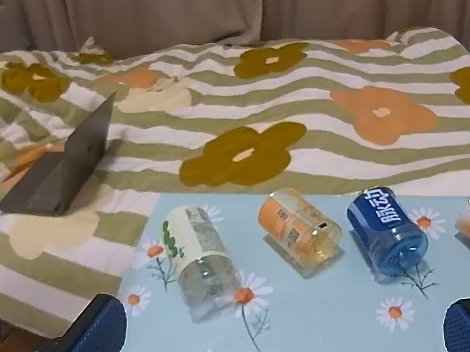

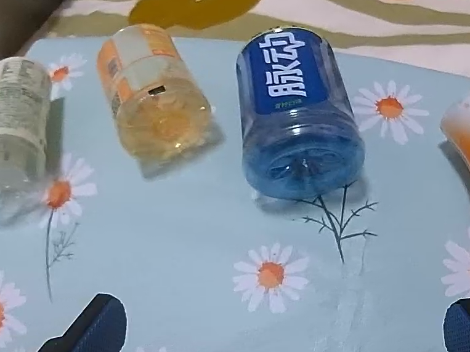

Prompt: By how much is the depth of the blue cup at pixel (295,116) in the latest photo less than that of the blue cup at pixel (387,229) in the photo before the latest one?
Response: 20.1 centimetres

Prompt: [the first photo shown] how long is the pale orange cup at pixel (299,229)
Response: around 10.3 centimetres

